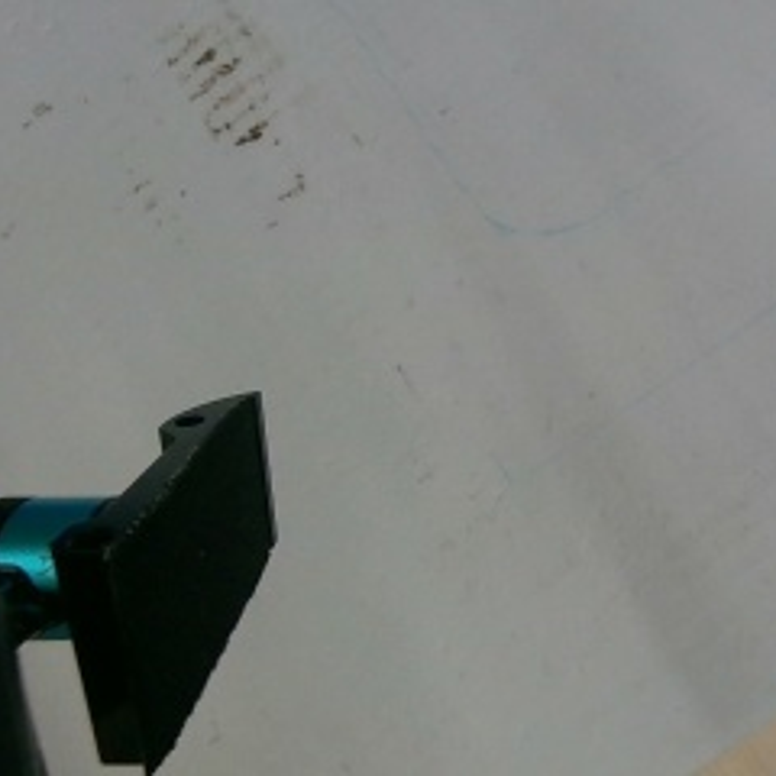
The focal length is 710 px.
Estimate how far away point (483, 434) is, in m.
0.278
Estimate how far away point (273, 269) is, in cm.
29.7
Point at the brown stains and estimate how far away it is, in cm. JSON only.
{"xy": [224, 98], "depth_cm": 31.1}
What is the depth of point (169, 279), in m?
0.301
